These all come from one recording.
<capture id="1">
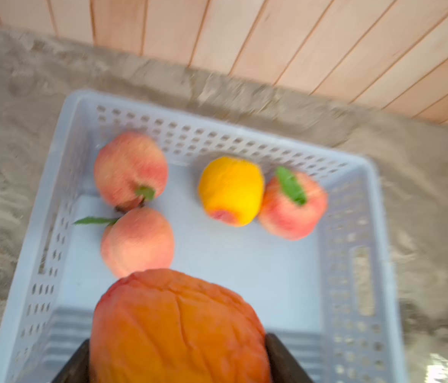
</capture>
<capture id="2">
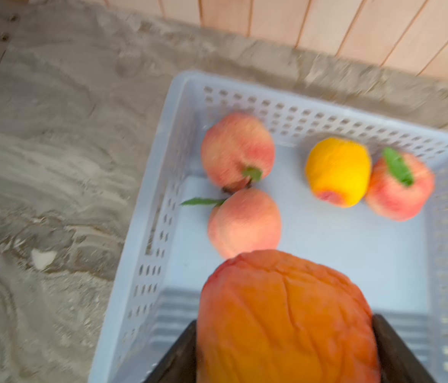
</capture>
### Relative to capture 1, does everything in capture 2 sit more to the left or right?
right

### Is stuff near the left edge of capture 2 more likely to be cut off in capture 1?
yes

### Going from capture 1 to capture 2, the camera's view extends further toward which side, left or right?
left

